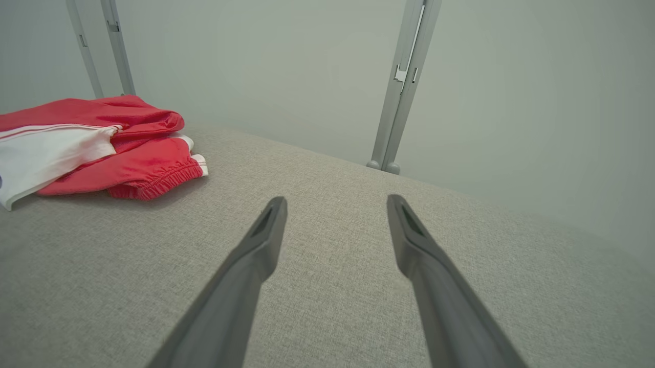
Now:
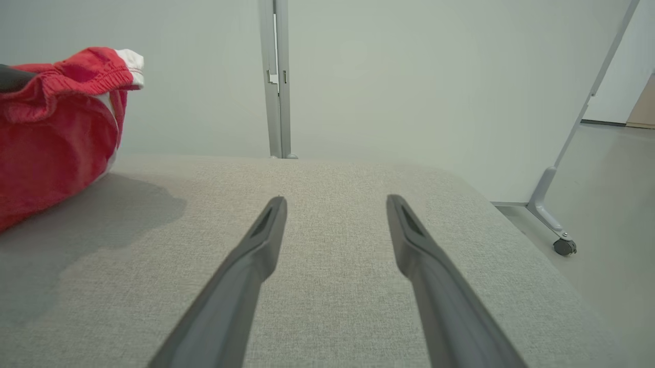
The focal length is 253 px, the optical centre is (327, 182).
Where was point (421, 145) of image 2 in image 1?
[567, 192]
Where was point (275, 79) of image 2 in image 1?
[402, 77]
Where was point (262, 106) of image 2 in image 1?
[378, 105]
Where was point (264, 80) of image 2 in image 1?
[390, 76]
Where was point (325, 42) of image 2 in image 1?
[479, 40]
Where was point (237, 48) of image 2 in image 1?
[369, 35]
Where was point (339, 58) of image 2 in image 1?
[491, 62]
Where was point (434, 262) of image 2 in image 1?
on the gripper
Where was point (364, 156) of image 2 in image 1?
[483, 187]
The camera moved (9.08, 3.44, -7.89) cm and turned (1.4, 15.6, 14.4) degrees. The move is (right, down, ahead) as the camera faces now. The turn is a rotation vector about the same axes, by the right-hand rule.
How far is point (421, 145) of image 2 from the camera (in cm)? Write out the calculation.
In image 1: (567, 192)
Lens distortion: too large to triangulate
Estimated depth ≈ 80.1 cm
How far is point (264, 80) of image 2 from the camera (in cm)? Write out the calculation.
In image 1: (390, 76)
Lens distortion: small
Without the rotation = (390, 76) rotated by (-1.4, -15.6, -14.4) degrees = (294, 81)
Disparity in x = 294 - 264 = 30 px
Pixels from centre = 294 - 327 = -33 px
Depth = (focal length × move right - pixels from centre × move ahead) / disparity = (253 × 9.08 - (-33) × (-7.89)) / 30 = (2297.24 - 260.37) / 30 = 2036.87 / 30 = 67.9 cm
